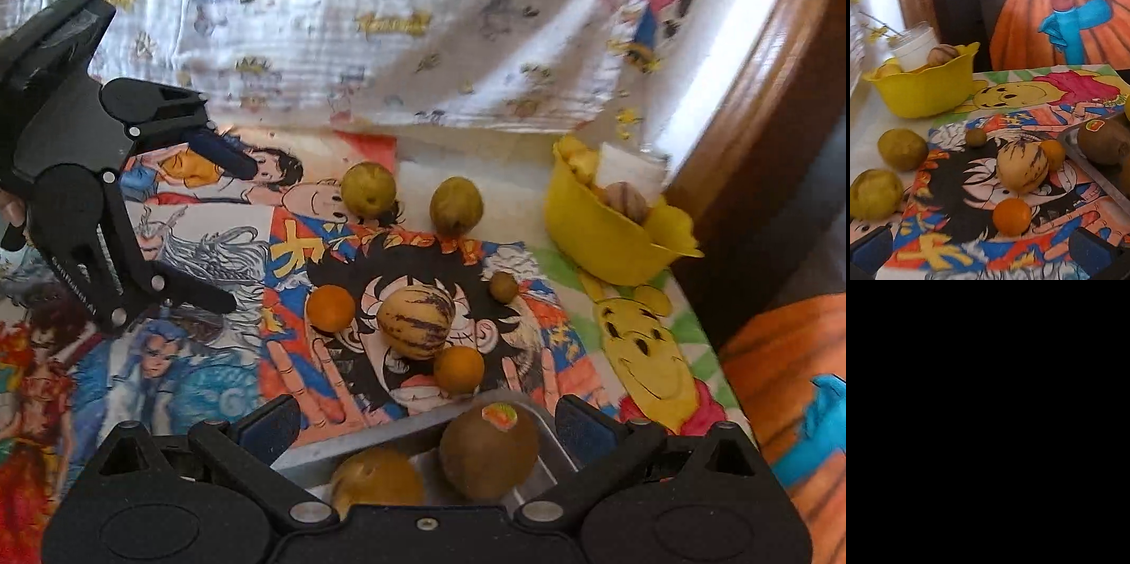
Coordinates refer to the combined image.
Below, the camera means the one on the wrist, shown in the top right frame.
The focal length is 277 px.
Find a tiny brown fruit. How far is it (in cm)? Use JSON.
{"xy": [975, 136], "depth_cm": 35.6}
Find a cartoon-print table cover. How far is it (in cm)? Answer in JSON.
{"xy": [940, 257], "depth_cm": 21.5}
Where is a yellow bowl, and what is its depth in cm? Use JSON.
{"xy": [924, 87], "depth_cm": 41.6}
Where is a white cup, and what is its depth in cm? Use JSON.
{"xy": [917, 47], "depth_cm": 41.1}
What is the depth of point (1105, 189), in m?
0.237
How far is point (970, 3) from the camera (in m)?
0.714
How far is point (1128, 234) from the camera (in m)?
0.203
